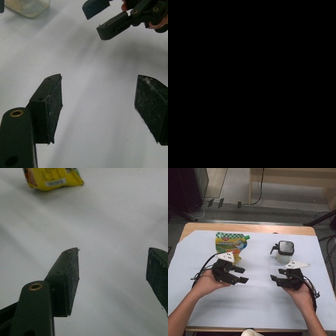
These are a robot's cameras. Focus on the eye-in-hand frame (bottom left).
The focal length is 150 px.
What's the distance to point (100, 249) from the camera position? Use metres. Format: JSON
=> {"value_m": 0.189}
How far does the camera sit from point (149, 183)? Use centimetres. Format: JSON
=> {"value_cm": 23.6}
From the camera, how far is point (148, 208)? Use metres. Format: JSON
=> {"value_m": 0.208}
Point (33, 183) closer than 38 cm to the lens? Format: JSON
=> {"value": true}
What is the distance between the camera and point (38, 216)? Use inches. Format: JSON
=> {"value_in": 9.7}
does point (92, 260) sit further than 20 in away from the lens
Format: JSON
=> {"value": false}
